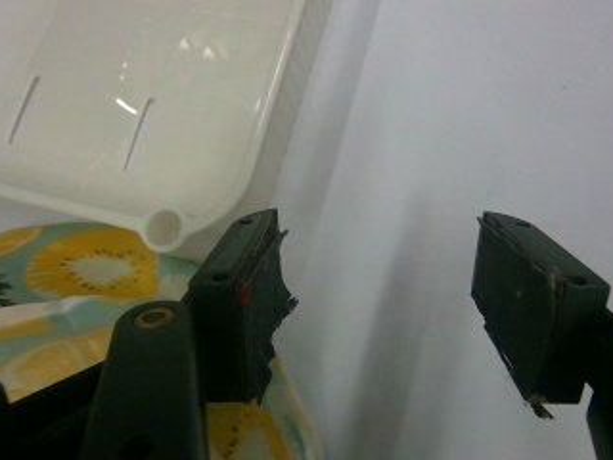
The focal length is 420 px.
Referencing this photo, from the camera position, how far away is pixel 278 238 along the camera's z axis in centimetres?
10.7

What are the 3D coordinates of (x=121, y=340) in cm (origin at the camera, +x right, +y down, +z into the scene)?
(-2.8, 1.7, 6.6)

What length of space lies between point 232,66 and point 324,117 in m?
0.050

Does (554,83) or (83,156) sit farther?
(83,156)

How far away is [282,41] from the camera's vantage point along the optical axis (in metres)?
0.189

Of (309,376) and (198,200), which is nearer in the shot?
(309,376)

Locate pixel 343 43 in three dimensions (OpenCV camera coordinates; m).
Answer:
(0.017, -0.083, 0.184)

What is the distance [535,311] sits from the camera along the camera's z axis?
0.075 metres

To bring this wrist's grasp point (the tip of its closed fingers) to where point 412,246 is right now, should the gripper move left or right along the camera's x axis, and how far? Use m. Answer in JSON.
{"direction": "right", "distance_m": 0.023}

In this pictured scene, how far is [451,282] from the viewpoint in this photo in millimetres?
154

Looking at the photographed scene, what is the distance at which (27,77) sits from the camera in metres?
0.212

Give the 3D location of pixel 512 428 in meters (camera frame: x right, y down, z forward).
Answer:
(0.073, 0.070, 0.140)

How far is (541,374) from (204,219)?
0.344 ft

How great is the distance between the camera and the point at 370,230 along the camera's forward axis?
0.542 ft

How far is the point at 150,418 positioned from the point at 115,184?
0.156 m

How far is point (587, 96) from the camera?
15.7cm

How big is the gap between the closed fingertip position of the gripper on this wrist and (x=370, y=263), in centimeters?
5.1

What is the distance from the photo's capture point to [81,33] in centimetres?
21.1

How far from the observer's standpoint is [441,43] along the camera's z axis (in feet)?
0.572

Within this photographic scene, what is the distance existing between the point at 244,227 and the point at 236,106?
102mm

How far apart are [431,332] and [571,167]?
0.275 feet

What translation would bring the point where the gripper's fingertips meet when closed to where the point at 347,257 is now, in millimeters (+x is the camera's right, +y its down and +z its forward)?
(-3, 3, 53)

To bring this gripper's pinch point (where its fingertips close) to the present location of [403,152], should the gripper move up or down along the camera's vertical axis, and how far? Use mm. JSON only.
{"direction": "up", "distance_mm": 39}

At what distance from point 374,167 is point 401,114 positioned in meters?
0.026
